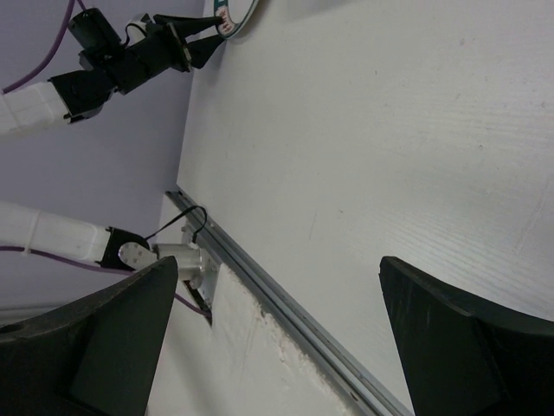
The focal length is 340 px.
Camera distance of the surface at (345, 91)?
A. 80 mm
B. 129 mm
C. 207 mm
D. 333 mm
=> D. 333 mm
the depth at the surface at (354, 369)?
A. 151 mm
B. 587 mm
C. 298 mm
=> C. 298 mm
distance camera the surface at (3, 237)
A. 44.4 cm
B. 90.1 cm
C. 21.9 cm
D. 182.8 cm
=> A. 44.4 cm
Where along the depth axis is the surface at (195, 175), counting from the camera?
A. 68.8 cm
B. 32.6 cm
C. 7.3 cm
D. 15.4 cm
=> A. 68.8 cm
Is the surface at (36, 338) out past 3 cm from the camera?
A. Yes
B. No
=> A. Yes
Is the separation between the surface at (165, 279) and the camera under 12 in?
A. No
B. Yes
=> B. Yes
